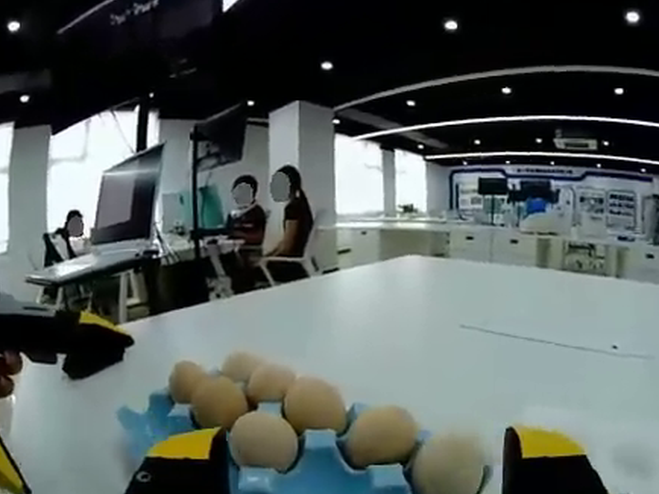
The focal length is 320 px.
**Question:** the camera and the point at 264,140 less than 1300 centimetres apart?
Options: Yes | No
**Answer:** Yes

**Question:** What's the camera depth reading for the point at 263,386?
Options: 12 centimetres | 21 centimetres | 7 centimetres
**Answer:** 21 centimetres

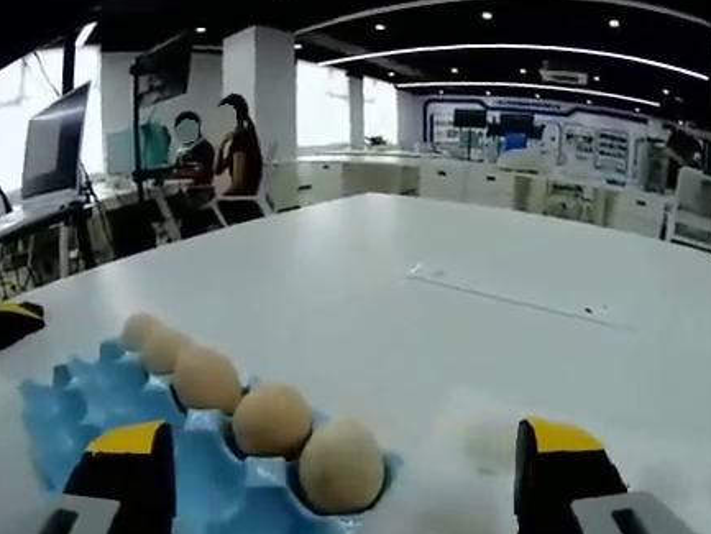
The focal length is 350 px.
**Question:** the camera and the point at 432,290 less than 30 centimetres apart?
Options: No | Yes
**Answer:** No

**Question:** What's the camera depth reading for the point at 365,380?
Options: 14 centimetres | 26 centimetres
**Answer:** 26 centimetres

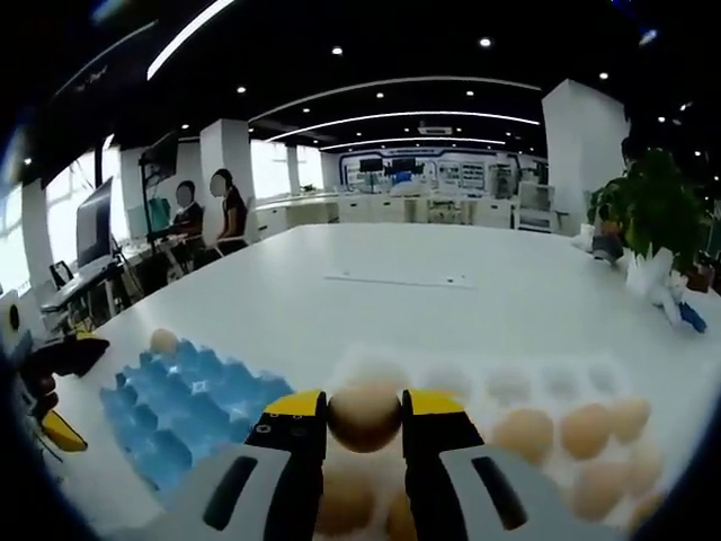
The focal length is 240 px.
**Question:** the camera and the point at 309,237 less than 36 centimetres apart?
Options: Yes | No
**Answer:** No

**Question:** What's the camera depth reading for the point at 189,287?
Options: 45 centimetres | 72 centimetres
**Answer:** 45 centimetres

